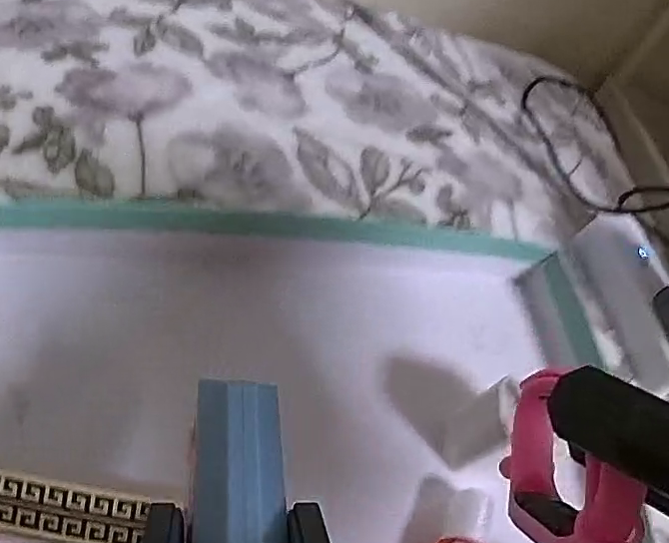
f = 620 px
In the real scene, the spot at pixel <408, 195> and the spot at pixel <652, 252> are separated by 17.4 centimetres, point to point.
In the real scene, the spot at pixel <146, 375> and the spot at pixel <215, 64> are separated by 19.7 centimetres, point to point.
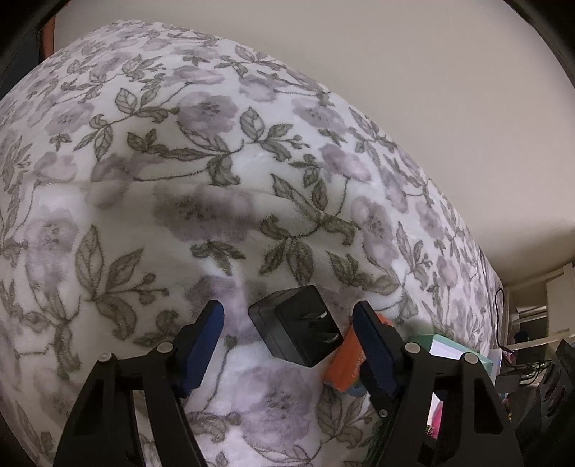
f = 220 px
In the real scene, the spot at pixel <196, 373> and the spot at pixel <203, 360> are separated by 0.9 centimetres, point to point.
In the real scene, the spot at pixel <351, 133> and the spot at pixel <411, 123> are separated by 13.5 centimetres, point to point.
